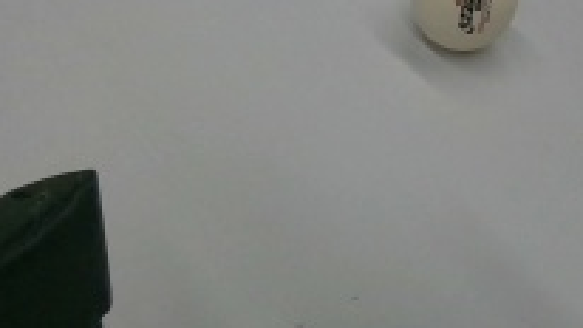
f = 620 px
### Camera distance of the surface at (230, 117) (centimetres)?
20.4 centimetres

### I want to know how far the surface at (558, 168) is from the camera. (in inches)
8.0 inches

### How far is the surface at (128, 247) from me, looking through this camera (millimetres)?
172 millimetres

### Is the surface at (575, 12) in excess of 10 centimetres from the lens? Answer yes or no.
Yes

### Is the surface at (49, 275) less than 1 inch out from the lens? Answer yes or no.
No

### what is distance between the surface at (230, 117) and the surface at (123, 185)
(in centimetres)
4.1 centimetres

